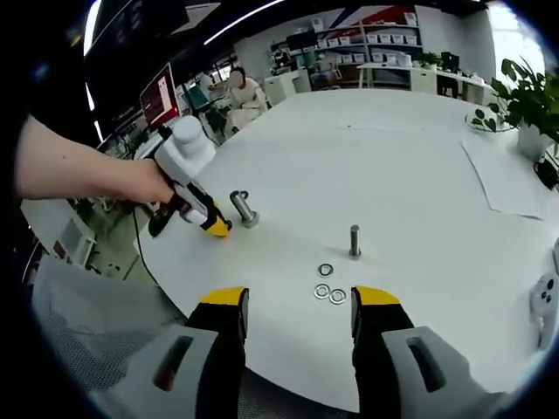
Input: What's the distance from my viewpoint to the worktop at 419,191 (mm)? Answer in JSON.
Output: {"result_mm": 263}
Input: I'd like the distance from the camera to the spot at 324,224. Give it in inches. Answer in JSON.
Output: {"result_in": 10.9}
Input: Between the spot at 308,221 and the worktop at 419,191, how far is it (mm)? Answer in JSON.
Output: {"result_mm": 201}
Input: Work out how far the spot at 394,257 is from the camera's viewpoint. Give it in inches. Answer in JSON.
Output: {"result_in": 8.2}
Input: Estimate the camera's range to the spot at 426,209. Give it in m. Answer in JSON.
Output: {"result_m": 0.235}
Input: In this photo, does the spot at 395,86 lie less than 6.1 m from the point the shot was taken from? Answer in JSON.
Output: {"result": true}
